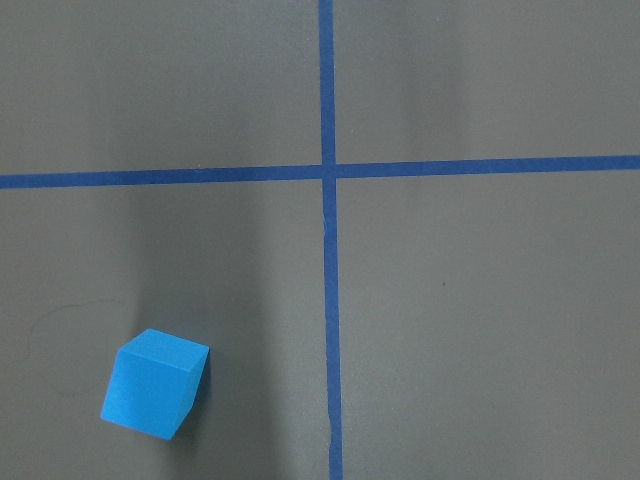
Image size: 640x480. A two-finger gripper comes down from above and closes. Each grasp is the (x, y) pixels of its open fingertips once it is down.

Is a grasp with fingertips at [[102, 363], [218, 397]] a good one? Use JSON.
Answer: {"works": true}

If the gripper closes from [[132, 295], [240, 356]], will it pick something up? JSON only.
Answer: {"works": false, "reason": "slips"}

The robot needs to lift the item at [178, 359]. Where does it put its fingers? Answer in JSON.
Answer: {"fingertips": [[99, 373], [223, 384]]}

